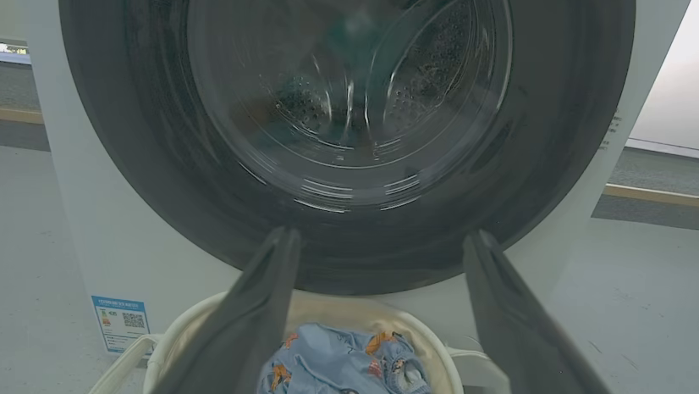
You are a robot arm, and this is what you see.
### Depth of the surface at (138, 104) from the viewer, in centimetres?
About 39.9 centimetres

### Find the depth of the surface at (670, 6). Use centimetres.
About 34.0 centimetres

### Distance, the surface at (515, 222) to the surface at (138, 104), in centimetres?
About 37.7 centimetres

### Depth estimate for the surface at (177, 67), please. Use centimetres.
About 40.1 centimetres

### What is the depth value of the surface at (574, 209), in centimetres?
About 45.0 centimetres

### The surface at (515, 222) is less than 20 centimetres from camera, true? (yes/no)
No

